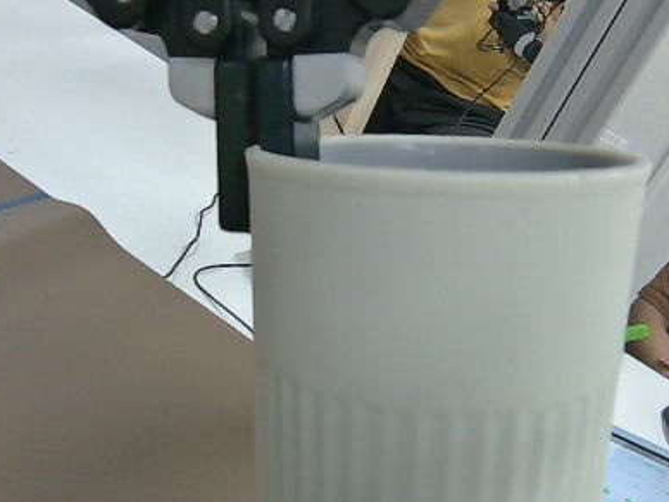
Which sits in front relative to the camera, point (133, 199) or point (619, 90)? Point (619, 90)
